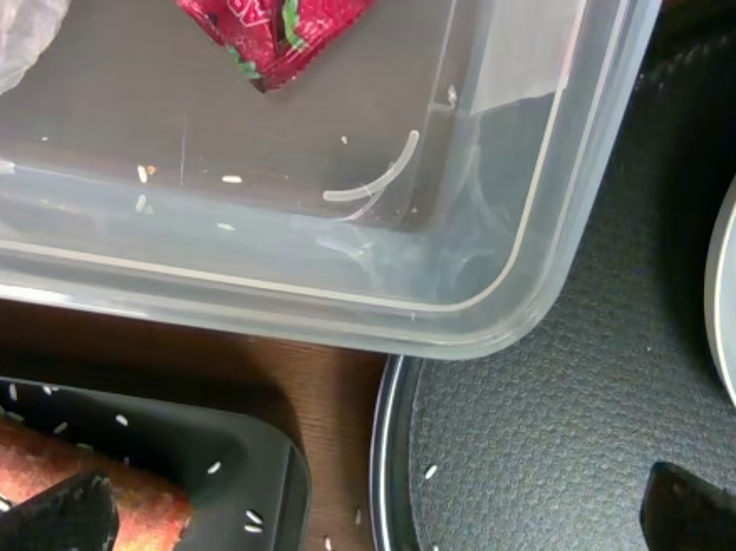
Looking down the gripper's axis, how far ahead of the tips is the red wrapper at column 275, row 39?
Approx. 11.3 cm.

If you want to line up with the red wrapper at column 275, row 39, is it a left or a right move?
Going by the photo, left.

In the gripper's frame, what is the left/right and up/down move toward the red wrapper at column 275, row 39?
You'd move 3.2 cm left and 7.2 cm up.

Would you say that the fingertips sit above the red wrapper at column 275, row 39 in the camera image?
No.

